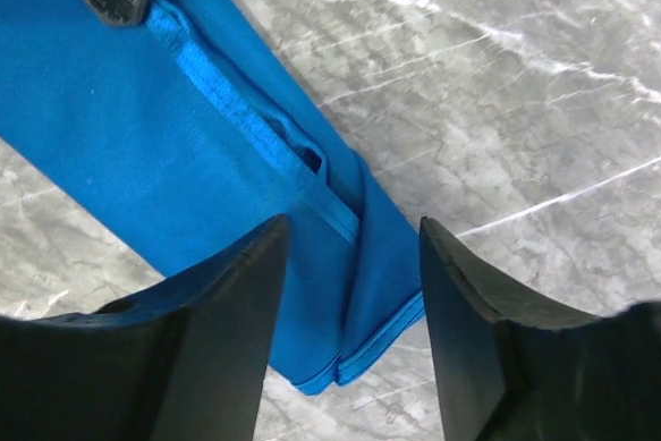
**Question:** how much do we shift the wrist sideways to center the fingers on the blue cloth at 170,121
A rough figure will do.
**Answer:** 0.06 m to the left.

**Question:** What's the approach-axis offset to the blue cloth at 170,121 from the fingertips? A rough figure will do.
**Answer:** Around 0.03 m.

